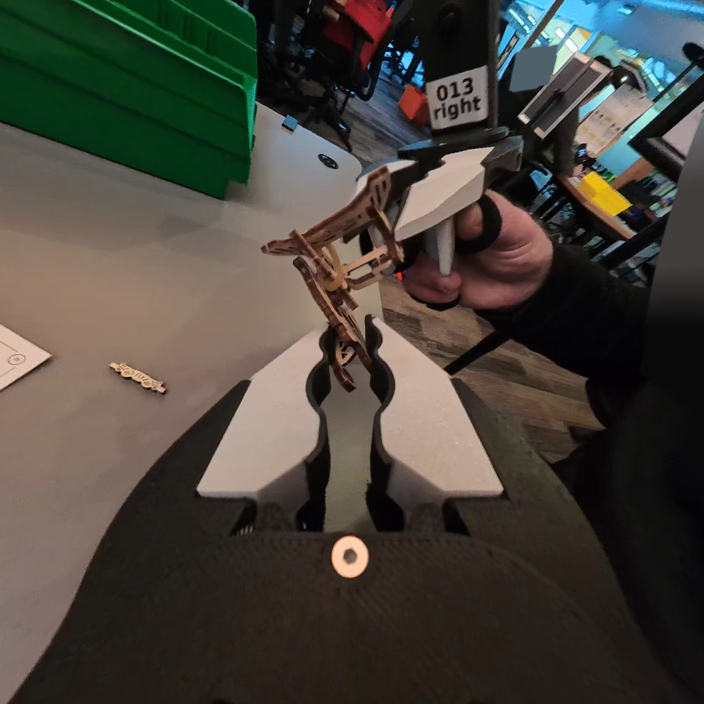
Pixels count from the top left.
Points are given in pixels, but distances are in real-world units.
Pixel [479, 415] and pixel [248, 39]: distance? 479 mm
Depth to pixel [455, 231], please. 178 mm
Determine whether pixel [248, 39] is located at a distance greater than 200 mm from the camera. yes
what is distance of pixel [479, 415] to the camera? 81 mm
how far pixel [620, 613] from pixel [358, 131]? 3473 mm
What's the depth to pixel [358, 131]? 2793 mm
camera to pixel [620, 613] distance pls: 46 mm
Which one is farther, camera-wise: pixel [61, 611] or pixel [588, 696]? pixel [61, 611]
